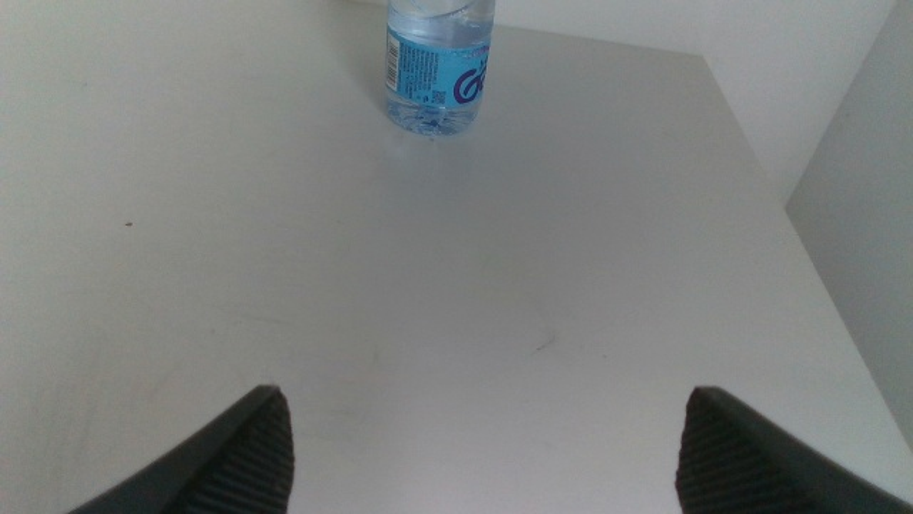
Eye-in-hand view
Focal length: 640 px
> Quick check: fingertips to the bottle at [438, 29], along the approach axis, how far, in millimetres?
304 millimetres in the pointing direction.
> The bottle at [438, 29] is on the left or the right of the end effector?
Easy: left.
